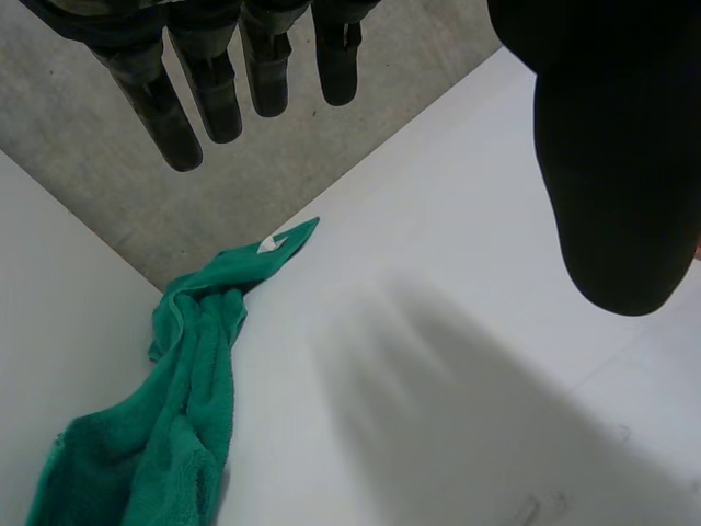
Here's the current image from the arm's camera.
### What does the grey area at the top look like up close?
It has a mottled, concrete-like look with uneven lighter and darker patches.

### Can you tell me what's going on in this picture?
Black robotic fingers reach in from the top over a white surface, with a crumpled green towel lying at the lower left and a grey floor-like area behind.

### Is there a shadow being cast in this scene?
Yes, on the white surface.

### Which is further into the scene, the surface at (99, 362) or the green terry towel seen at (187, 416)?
the surface at (99, 362)

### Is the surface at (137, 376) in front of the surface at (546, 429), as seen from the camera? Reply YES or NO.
NO

